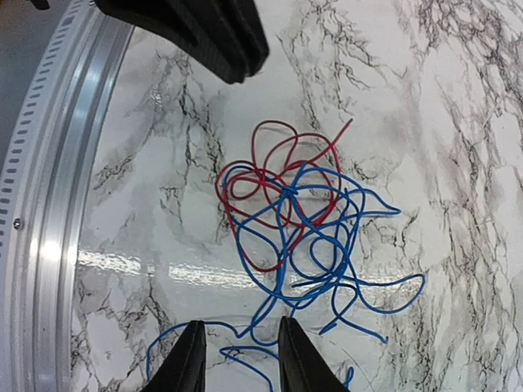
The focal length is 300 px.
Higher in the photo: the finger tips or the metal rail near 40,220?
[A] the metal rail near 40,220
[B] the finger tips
[A] the metal rail near 40,220
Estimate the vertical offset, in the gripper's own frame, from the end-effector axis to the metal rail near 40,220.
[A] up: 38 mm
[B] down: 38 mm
[B] down: 38 mm
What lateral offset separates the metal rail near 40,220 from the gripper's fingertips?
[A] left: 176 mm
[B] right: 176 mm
[A] left: 176 mm
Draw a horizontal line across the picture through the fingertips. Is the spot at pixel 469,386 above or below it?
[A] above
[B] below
[B] below
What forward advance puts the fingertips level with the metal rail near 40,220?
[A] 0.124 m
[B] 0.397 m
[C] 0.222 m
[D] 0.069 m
[A] 0.124 m
